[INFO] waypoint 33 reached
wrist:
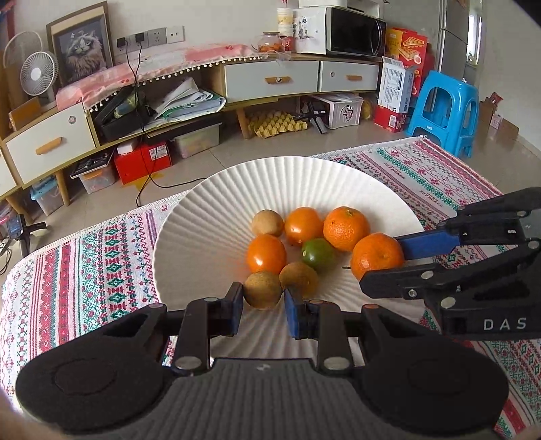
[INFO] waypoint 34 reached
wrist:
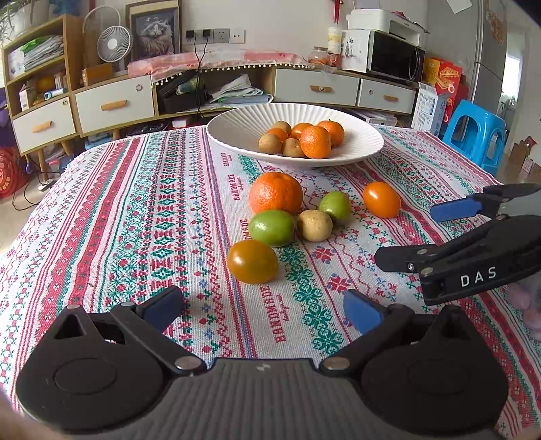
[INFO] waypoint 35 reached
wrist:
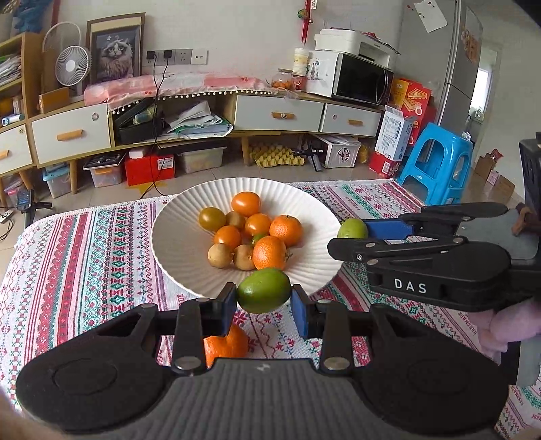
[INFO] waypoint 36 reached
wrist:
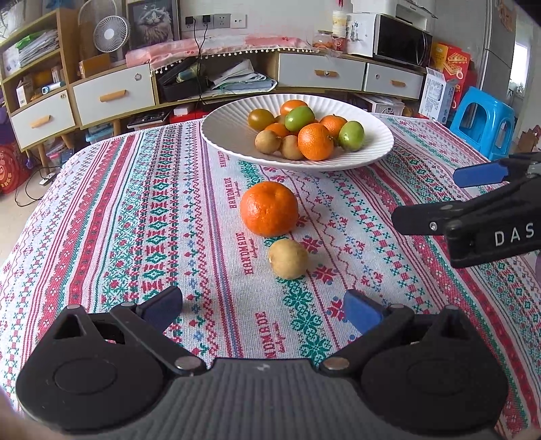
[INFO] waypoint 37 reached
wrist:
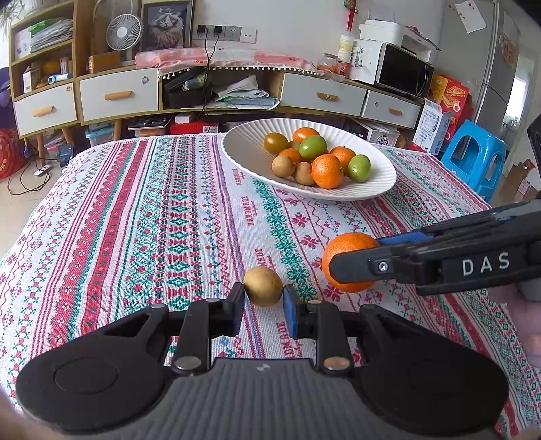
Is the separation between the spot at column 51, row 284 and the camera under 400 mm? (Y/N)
Y.

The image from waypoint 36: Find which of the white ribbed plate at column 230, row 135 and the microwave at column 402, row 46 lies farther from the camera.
The microwave.

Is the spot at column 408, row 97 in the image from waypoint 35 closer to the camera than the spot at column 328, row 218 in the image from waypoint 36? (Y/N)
N.

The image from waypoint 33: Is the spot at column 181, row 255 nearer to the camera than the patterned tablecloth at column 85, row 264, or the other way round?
The spot at column 181, row 255.

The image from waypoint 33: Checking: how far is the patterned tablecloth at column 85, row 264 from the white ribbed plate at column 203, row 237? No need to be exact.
140 mm.

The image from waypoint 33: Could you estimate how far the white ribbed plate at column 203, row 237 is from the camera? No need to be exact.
201 mm.

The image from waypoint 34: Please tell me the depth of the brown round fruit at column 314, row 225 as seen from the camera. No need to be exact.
178 mm.

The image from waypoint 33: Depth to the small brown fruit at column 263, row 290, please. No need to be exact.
143 mm.

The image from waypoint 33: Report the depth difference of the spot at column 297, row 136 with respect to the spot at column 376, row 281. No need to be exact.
1018 mm.

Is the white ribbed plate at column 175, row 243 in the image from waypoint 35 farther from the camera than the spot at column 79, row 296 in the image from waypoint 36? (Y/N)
Y.

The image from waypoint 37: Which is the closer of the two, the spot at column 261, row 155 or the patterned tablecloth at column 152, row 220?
The patterned tablecloth at column 152, row 220.

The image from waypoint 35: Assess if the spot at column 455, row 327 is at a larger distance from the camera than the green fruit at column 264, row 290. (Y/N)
Y.

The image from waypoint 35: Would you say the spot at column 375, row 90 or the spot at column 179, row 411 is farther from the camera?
The spot at column 375, row 90.

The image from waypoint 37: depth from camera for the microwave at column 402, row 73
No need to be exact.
1019 mm.

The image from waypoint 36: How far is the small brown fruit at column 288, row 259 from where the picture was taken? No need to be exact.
152 mm.

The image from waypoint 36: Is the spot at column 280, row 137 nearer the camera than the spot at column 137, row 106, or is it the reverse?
The spot at column 280, row 137.

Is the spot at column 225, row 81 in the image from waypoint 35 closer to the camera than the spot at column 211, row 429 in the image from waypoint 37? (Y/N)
N.

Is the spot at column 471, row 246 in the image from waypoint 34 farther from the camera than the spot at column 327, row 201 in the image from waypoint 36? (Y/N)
N.

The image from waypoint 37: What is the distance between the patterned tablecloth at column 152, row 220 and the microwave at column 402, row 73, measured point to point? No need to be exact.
1459 mm.

